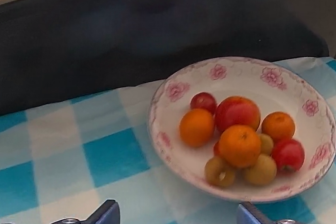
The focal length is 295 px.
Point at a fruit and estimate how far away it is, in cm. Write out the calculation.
Pixel: (238, 133)
Edges: (229, 165), (250, 126)
Span in pixels = √((250 - 229)² + (165 - 126)²) = 44 px
Physical span ≈ 3.4 cm
Depth = focal length × physical span / span in pixels = 295 × 3.4 / 44 = 22.8 cm
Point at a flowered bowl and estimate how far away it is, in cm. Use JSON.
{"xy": [319, 110], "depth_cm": 28.1}
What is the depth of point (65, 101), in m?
0.326
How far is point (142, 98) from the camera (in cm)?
33.1
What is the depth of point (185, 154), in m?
0.270
